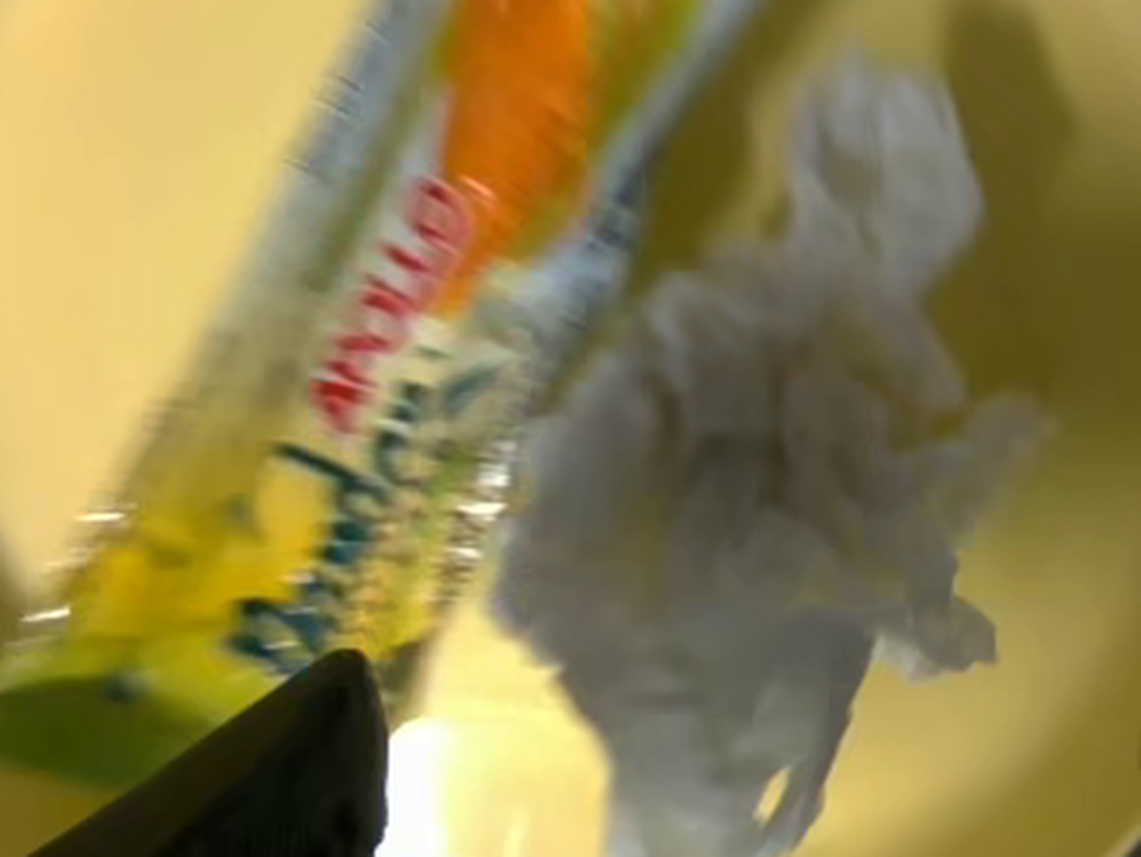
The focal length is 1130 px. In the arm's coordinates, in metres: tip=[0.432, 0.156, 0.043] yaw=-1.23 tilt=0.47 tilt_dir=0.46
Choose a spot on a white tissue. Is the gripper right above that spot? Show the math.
White tissue: pixel (757, 490)
Where the gripper would land: (750, 697)
Error right in the picture ≈ 0.001 m
Error up in the picture ≈ 0.020 m
Picture right, in the arm's axes = (cos(yaw), sin(yaw)) = (cos(-1.23), sin(-1.23)) = (0.334, -0.942)
Picture up, in the arm's axes = (-sin(yaw), cos(yaw)) = (0.942, 0.334)
Move = error right × picture right + error up × picture up = 0.001 × (0.334, -0.942) + 0.020 × (0.942, 0.334) = (0.019, 0.006) m
Target = tip + move = (0.432, 0.156) + (0.019, 0.006) = (0.451, 0.162) m
Distance to move = √(0.019² + 0.006²) = 0.01992 m
Lined up (within 0.02 m)? 0.01992 < 0.02, so yes
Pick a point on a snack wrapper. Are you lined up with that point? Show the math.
Snack wrapper: pixel (286, 536)
Where the gripper would land: (750, 697)
Error right in the picture ≈ -0.059 m
Error up in the picture ≈ 0.011 m
Picture right, in the arm's axes = (cos(yaw), sin(yaw)) = (cos(-1.23), sin(-1.23)) = (0.334, -0.942)
Picture up, in the arm's axes = (-sin(yaw), cos(yaw)) = (0.942, 0.334)
Move = error right × picture right + error up × picture up = -0.059 × (0.334, -0.942) + 0.011 × (0.942, 0.334) = (-0.009, 0.059) m
Target = tip + move = (0.432, 0.156) + (-0.009, 0.059) = (0.423, 0.215) m
Distance to move = √((-0.009)² + 0.059²) = 0.060 m
Lined up (within 0.02 m)? 0.060 ≥ 0.02, so no
